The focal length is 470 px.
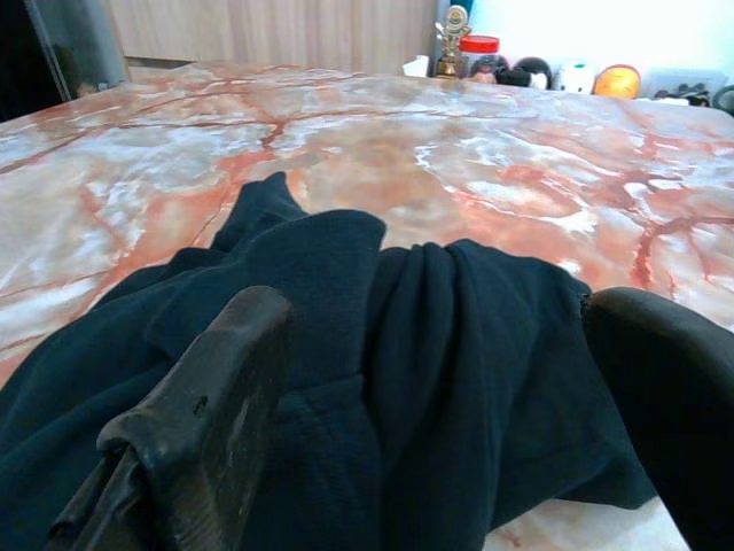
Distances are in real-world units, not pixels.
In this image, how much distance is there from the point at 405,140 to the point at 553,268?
289mm

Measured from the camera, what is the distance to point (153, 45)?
37.36 inches

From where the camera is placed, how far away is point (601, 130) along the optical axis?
1.798 feet

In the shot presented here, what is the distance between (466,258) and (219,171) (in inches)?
11.82

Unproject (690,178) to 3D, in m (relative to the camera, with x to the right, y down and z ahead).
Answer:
(0.303, -0.086, 0.437)

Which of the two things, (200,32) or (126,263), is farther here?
(200,32)

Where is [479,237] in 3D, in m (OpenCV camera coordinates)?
(0.081, -0.024, 0.339)

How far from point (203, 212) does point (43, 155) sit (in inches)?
9.14

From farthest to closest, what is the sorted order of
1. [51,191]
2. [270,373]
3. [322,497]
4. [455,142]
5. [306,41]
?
1. [306,41]
2. [455,142]
3. [51,191]
4. [322,497]
5. [270,373]

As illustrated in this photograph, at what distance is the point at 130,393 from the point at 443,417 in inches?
3.63

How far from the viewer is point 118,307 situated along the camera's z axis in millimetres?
171

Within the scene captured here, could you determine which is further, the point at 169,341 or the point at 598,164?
the point at 598,164

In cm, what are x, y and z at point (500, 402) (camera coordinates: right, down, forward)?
(4.8, 4.8, 17.0)

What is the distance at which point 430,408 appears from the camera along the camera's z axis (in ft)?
0.471

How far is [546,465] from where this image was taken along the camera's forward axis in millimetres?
169

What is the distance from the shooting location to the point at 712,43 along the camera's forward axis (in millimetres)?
1084

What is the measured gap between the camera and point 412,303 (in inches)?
6.61

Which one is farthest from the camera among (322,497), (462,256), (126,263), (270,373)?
(126,263)

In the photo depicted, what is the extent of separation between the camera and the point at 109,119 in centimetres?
56.6

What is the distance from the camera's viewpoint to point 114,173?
42.7 cm

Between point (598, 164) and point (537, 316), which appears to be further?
point (598, 164)

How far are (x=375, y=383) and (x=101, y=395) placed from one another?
0.265 feet

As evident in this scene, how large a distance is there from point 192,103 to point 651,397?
660 millimetres
